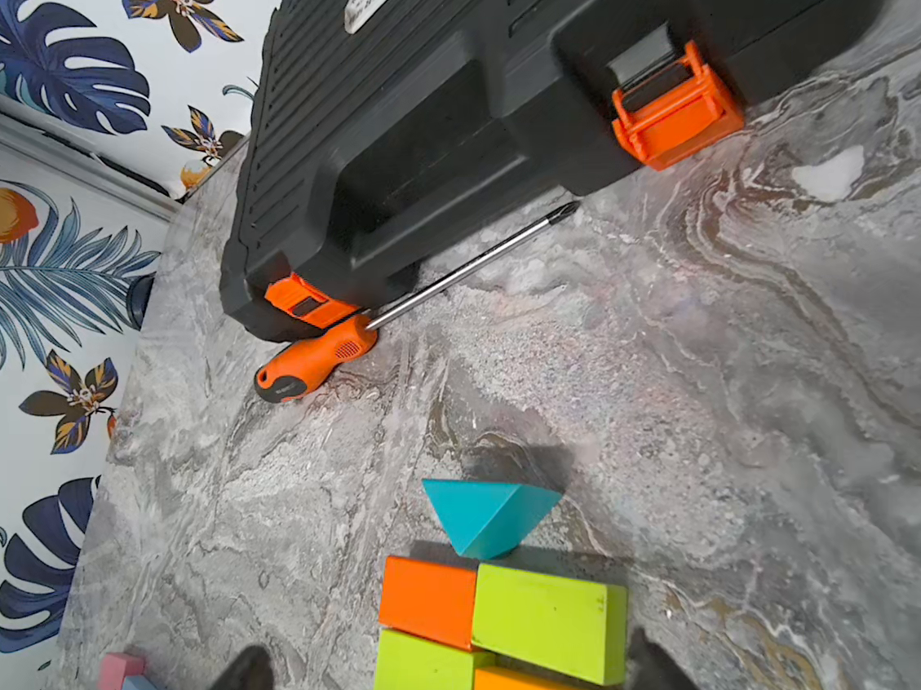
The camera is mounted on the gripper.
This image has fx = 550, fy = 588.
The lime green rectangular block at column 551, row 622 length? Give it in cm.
6.2 centimetres.
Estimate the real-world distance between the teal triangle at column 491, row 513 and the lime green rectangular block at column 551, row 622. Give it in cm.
4.3 centimetres.
